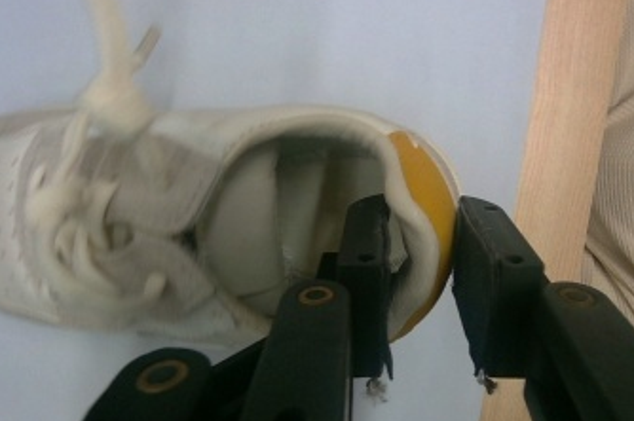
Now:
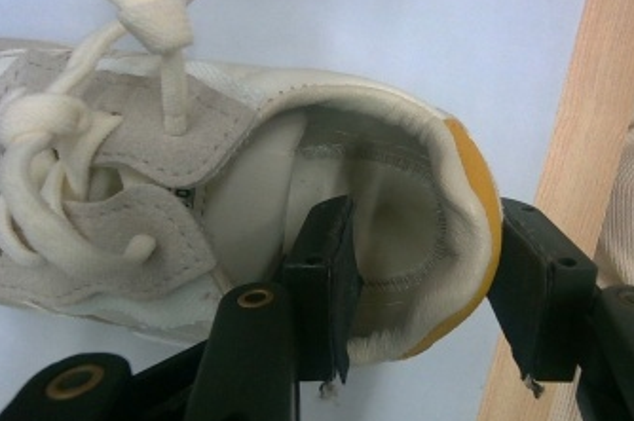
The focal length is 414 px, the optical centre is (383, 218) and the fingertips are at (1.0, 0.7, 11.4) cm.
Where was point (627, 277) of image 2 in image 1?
[629, 251]
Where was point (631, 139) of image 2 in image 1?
[622, 113]
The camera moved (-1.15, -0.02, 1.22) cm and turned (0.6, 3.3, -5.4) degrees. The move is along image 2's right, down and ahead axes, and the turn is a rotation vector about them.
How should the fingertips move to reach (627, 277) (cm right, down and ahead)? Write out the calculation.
Same point in image 1: (629, 251)
Lens distortion: small
Corrected for the turn = (629, 251) rotated by (-0.6, -3.3, 5.4) degrees = (594, 275)
Shift in x = 594 - 627 = -33 px
Pixels from centre = 594 - 383 = 211 px
Depth = (focal length * move right - pixels from centre * move ahead) / shift = (414 * (-1.15) - 211 * 1.22) / (-33) = (-476.1 - 257.42) / (-33) = -733.52 / (-33) = 22.2 cm
Right of the camera = (x - centre x) * depth / focal length = (627 - 383) * 22.2 / 414 = 13.1 cm
Down from the camera = (y - centre y) * depth / focal length = (277 - 218) * 22.2 / 414 = 3.2 cm
From the fingertips = (right, down, depth) - fingertips = (13.1, 3.2, 22.2) - (1.0, 0.7, 11.4) = (12.1, 2.5, 10.8) cm
Would the fingertips close on that exact spot? no
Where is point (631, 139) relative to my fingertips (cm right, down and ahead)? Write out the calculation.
Same point in image 1: (622, 113)
Lens distortion: small
Corrected for the turn = (622, 113) rotated by (-0.6, -3.3, 5.4) degrees = (599, 142)
Shift in x = 599 - 631 = -32 px
Pixels from centre = 599 - 383 = 216 px
Depth = (focal length * move right - pixels from centre * move ahead) / shift = (414 * (-1.15) - 216 * 1.22) / (-32) = (-476.1 - 263.52) / (-32) = -739.62 / (-32) = 23.1 cm
Right of the camera ~ 14.0 cm
Down from the camera ~ -4.5 cm
From the fingertips = (right, down, depth) - fingertips = (14.0, -4.5, 23.1) - (1.0, 0.7, 11.4) = (13.0, -5.2, 11.7) cm
Would the fingertips close on that exact spot? no
